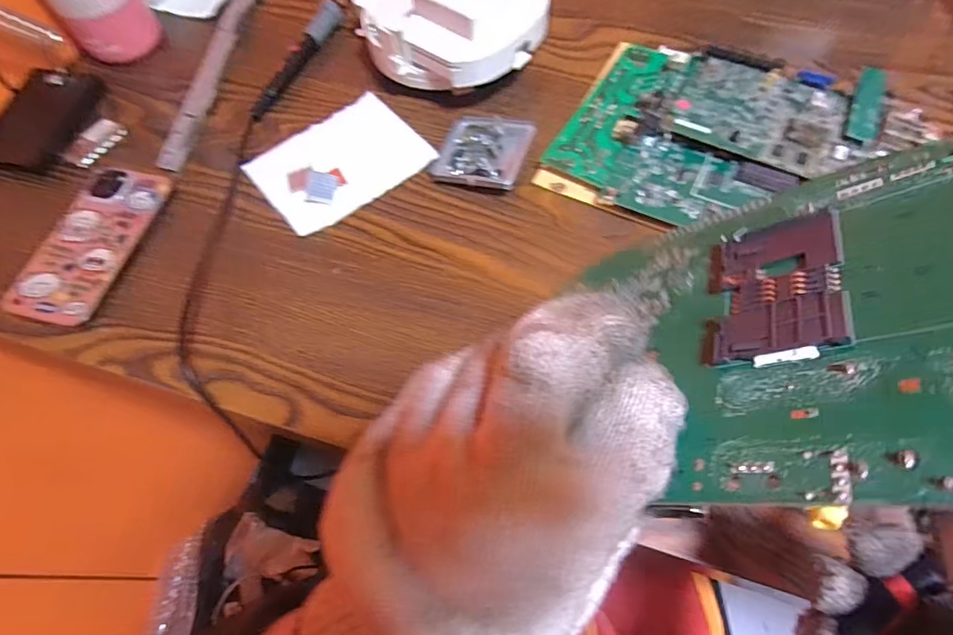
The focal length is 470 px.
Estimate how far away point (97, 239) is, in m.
0.359
